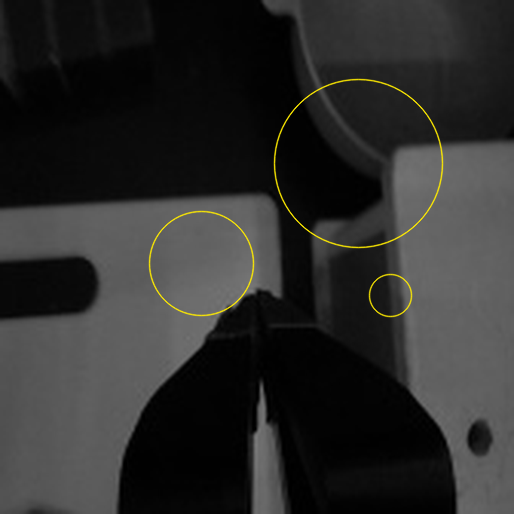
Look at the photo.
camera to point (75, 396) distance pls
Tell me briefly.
Approximately 25.6 cm.

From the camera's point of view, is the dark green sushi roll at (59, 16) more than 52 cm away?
No

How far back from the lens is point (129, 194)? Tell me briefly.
27.7 cm.

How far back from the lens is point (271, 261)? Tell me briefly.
Depth: 28.2 cm.

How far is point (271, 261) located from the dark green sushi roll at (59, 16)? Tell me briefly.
About 15.9 cm.

